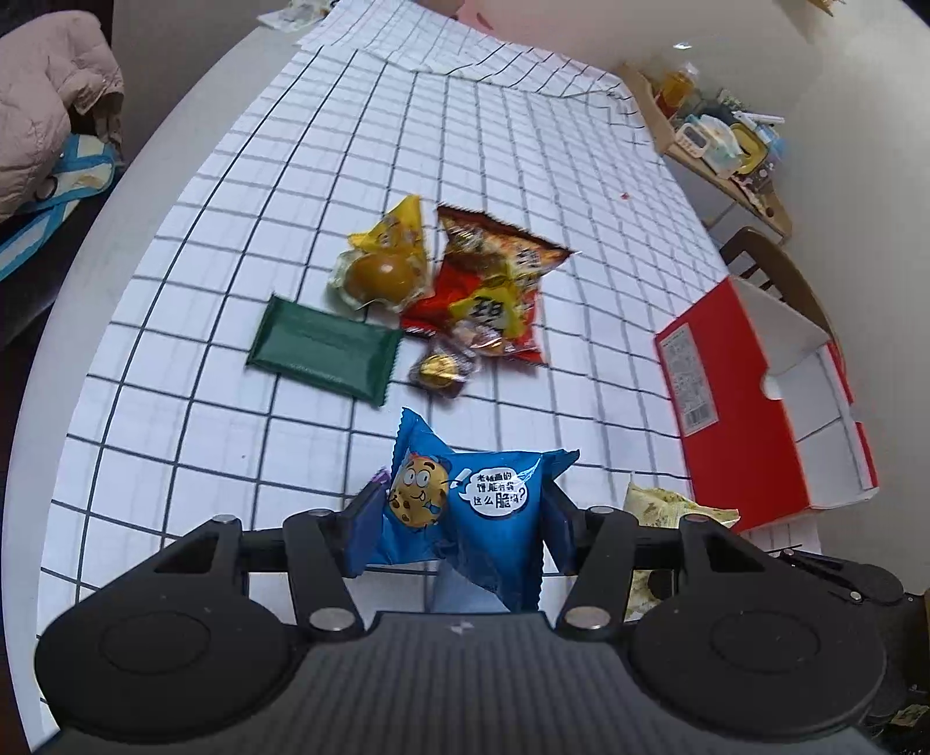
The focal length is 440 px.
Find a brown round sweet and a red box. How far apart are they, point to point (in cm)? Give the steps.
Brown round sweet: at (376, 276), depth ~ 26.7 cm
Red box: at (773, 441), depth ~ 26.5 cm
Difference across the image ~ 31.0 cm
Depth difference = 26.7 - 26.5 = 0.2 cm
Straight-line distance = sqrt(difference across the image**2 + depth difference**2) = sqrt(31.0**2 + 0.2**2) = 31.0 cm
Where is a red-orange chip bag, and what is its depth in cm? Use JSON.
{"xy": [492, 268], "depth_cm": 26.9}
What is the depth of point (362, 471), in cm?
23.5
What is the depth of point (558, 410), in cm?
31.2
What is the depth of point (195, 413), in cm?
20.8
